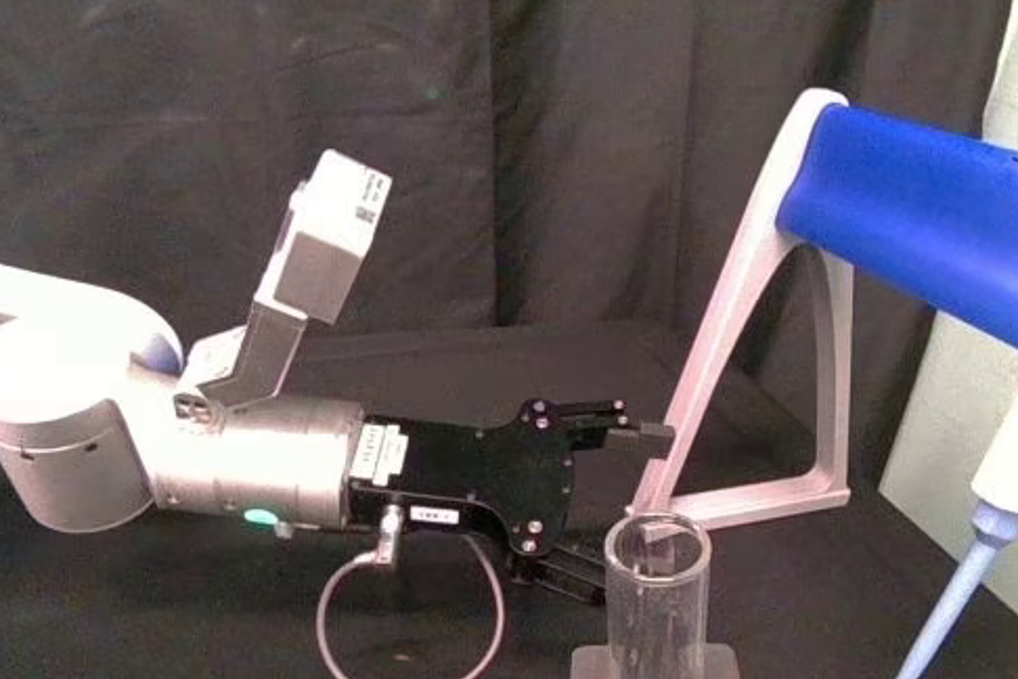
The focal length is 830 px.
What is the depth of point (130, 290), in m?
0.72
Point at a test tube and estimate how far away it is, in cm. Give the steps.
Pixel: (656, 548)
Endpoints: (612, 676), (702, 676)
Apparent size = 702 - 612 = 90 px
Actual size: about 1.5 cm
Distance = focal length * actual size / apparent size = 830 * 1.5 / 90 = 13.8 cm
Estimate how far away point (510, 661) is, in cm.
42.8
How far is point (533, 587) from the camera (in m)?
0.48
